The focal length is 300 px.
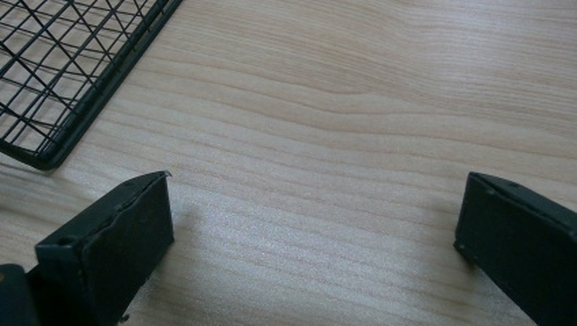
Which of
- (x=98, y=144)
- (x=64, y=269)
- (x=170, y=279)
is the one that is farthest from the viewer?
(x=98, y=144)

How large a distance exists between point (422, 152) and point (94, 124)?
127 mm

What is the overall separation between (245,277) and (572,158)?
0.12 metres

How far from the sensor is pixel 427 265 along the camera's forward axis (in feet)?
0.30

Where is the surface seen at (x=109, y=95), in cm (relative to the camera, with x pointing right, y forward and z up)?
(-7.3, 12.0, 2.7)

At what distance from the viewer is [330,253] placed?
94 mm

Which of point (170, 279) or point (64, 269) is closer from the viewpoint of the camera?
point (64, 269)

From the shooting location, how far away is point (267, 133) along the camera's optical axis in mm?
113

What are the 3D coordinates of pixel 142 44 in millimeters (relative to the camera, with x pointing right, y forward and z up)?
(-66, 132, 53)

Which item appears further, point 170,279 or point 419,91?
point 419,91

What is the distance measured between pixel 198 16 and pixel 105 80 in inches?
2.11

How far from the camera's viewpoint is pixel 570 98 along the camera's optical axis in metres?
0.12

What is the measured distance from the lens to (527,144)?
0.366 feet

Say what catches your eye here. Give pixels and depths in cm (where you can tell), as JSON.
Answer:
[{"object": "desk", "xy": [340, 102], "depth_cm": 12.0}, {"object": "basket", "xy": [61, 82]}]

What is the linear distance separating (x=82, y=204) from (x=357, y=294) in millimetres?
96

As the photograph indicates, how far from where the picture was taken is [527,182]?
0.10 meters

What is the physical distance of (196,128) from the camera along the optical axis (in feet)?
0.38

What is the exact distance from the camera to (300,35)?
0.451 feet
